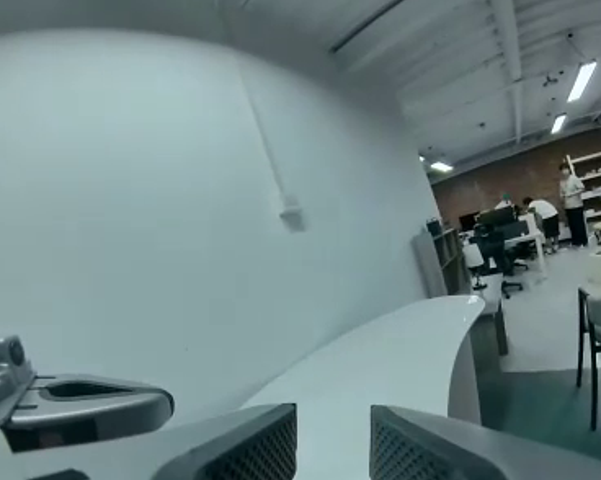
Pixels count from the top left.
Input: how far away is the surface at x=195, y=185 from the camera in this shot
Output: approx. 0.80 m
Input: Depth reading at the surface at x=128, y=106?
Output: approx. 0.71 m
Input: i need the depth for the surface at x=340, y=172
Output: approx. 1.33 m
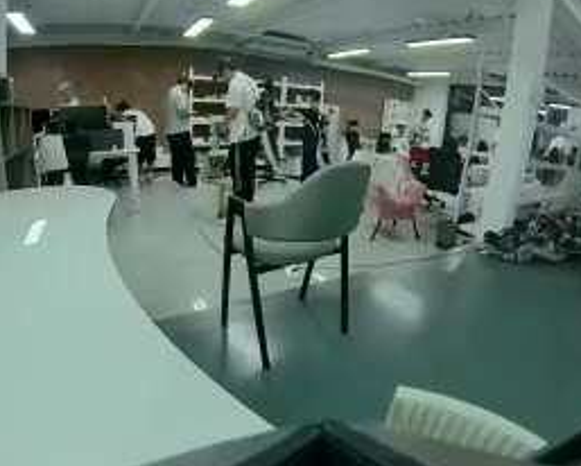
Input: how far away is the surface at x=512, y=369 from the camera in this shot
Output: approx. 1.28 m
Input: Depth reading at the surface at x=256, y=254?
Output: approx. 1.19 m
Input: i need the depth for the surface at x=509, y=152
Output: approx. 2.75 m
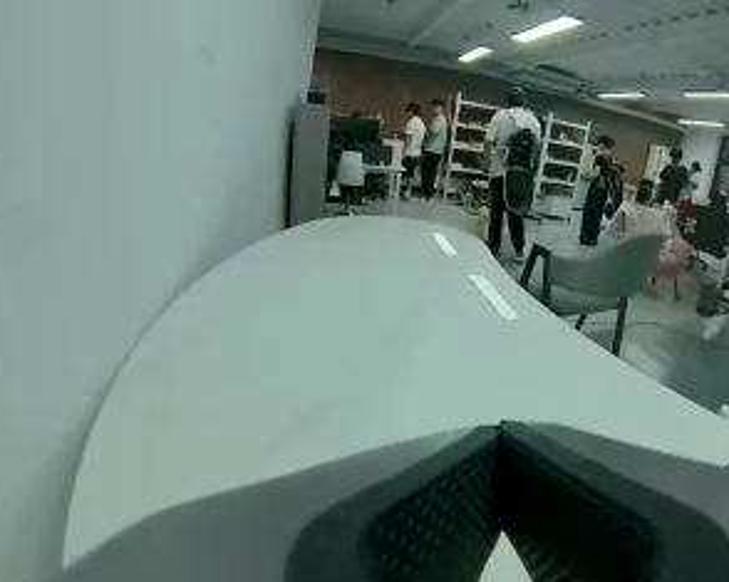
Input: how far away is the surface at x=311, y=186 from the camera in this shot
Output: approx. 1.55 m
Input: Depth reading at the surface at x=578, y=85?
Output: approx. 4.17 m
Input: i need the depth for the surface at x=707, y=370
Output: approx. 1.56 m
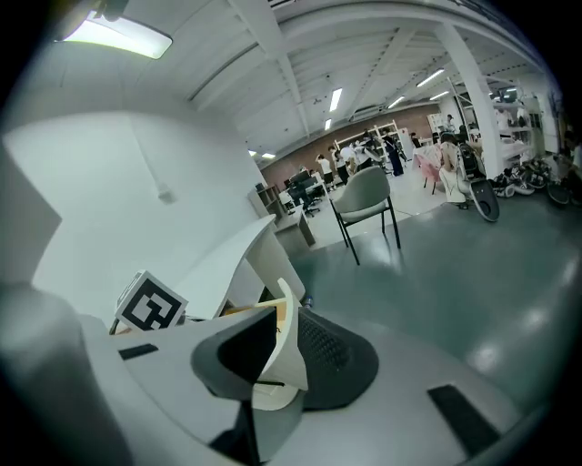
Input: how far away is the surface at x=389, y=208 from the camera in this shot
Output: approx. 1.01 m
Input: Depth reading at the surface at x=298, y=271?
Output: approx. 1.58 m
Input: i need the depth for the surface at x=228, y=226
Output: approx. 1.29 m
